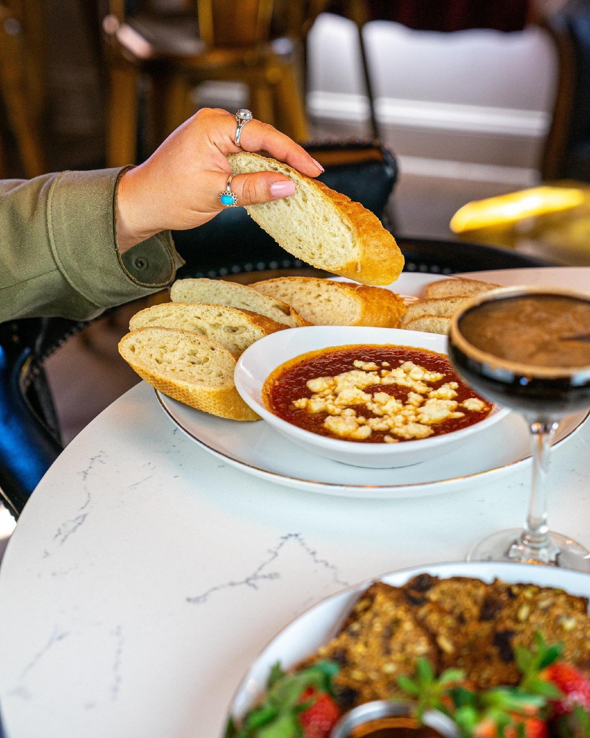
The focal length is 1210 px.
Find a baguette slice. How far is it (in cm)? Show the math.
Location: (324, 227)
Opposite edges: (227, 157), (398, 275)
Apparent size = sqrt((398 - 227)^2 + (275 - 157)^2) = 208 px
Actual size ≈ 13.5 cm
Distance = focal length * actual size / apparent size = 1210 * 13.5 / 208 = 78.5 cm
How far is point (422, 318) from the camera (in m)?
0.788
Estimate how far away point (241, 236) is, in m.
1.003
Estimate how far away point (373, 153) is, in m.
1.007
